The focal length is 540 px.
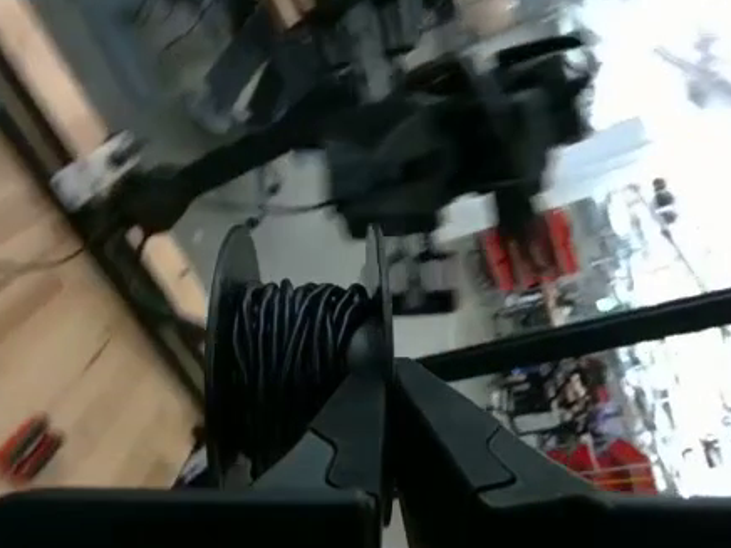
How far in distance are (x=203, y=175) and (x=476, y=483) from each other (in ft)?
2.273

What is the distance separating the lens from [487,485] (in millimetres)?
59

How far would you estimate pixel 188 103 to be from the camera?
2.506 meters

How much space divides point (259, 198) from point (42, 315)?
235.7 centimetres

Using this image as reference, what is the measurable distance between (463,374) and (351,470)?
2.286 feet

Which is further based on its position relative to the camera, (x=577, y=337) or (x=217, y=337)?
(x=577, y=337)

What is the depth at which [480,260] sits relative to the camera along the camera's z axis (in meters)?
6.072

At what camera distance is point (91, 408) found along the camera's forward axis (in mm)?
664

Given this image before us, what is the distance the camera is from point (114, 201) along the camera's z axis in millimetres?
751

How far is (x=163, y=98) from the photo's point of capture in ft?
7.672

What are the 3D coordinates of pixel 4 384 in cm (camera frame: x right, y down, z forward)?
(-40.0, 12.2, 56.7)

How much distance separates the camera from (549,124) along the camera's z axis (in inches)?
12.69

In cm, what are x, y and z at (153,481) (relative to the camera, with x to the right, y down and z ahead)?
(-29.5, 28.9, 72.5)

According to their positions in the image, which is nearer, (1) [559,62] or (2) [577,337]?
(1) [559,62]

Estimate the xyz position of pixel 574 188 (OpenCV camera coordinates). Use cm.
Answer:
(191.7, -78.8, 517.1)

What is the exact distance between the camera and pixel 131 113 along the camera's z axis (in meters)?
2.130

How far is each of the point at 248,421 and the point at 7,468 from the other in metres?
0.584

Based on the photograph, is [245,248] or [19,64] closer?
[245,248]

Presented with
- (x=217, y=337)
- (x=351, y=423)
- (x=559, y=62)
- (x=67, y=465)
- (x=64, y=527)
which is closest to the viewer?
(x=64, y=527)

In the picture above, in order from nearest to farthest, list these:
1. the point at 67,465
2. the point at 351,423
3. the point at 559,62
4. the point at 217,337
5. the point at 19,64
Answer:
the point at 351,423
the point at 217,337
the point at 559,62
the point at 67,465
the point at 19,64

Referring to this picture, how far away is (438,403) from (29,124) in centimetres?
78.4

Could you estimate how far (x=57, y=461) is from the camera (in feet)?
1.971

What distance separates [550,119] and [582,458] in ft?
17.848
